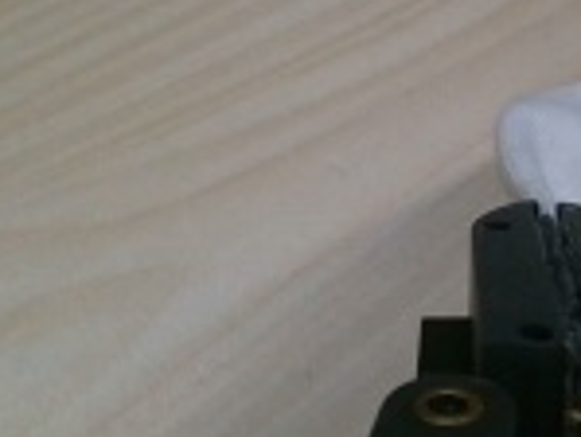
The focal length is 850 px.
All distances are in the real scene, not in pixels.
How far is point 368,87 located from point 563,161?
0.07m

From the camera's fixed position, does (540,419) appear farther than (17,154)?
No

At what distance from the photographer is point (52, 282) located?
0.17 meters

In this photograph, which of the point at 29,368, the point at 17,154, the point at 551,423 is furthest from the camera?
the point at 17,154

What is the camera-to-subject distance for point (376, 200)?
181 millimetres

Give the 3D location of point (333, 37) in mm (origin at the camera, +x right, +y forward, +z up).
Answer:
(11, 206, 43)

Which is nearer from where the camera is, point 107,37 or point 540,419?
point 540,419

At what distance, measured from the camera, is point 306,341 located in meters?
0.17

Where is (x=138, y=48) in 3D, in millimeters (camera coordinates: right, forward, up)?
(-33, 205, 39)

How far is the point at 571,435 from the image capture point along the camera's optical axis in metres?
0.08

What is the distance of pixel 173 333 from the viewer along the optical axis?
16.7 cm

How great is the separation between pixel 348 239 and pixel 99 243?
0.05 m

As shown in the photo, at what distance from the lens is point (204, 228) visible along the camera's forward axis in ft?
0.59

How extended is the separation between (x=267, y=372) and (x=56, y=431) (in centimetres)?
3.7

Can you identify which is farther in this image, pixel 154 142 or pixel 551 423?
pixel 154 142

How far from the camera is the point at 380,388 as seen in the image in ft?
0.52

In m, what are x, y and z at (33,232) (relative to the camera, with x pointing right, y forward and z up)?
(-0.049, 0.180, -0.003)

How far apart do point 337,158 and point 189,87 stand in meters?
0.04

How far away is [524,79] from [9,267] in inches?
4.66

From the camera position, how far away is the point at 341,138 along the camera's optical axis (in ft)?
0.62

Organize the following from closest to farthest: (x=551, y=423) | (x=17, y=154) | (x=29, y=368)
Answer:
(x=551, y=423) → (x=29, y=368) → (x=17, y=154)

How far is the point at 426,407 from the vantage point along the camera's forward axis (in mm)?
71
